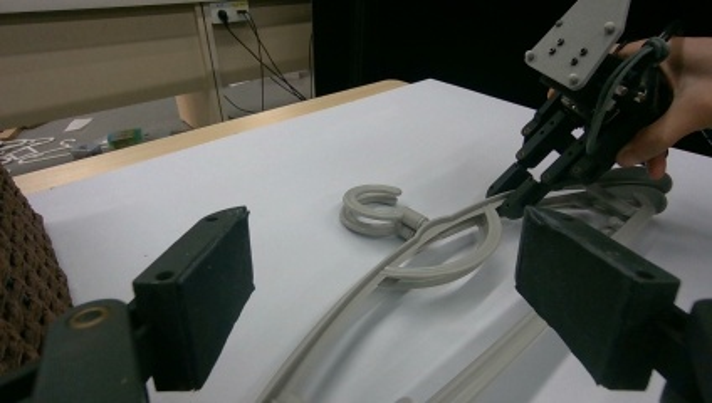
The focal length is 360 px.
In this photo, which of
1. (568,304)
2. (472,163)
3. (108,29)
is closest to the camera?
(568,304)

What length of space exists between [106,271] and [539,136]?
1.177ft

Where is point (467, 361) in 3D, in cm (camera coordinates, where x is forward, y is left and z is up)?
(21.7, -6.8, -9.7)

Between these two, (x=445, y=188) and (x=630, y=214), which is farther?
(x=445, y=188)

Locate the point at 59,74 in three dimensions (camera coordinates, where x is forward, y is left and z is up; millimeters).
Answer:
(1282, 1048, 449)

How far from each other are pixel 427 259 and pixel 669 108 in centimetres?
19.5

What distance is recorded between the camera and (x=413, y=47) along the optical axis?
1.30 m

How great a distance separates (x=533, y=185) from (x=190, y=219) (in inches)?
11.49

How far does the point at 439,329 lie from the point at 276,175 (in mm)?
233

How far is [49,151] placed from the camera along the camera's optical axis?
1803mm

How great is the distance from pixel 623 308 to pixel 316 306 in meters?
0.20

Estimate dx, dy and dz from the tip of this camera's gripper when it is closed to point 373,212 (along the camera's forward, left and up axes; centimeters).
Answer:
(19.5, -0.6, -0.3)

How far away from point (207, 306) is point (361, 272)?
20.7cm

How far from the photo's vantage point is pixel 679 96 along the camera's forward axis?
24.7 cm

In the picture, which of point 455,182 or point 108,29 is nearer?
point 455,182

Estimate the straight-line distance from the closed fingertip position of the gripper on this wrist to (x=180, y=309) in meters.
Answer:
0.07

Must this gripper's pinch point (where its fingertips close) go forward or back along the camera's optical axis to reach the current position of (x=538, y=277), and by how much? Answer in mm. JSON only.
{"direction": "back", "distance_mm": 22}

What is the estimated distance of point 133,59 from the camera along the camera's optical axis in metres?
1.40

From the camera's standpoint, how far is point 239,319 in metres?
0.24

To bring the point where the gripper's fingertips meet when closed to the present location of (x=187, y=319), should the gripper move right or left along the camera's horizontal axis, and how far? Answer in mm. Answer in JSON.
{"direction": "left", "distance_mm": 41}

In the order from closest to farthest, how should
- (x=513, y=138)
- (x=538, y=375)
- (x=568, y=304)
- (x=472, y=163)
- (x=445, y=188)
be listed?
(x=568, y=304) < (x=538, y=375) < (x=445, y=188) < (x=472, y=163) < (x=513, y=138)

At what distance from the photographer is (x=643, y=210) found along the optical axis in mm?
302

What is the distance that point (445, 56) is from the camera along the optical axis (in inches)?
47.24

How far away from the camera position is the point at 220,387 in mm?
200

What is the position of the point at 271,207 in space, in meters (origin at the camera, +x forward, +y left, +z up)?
(0.339, 0.077, -0.006)

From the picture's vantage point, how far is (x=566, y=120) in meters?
0.29

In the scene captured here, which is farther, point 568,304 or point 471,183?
point 471,183
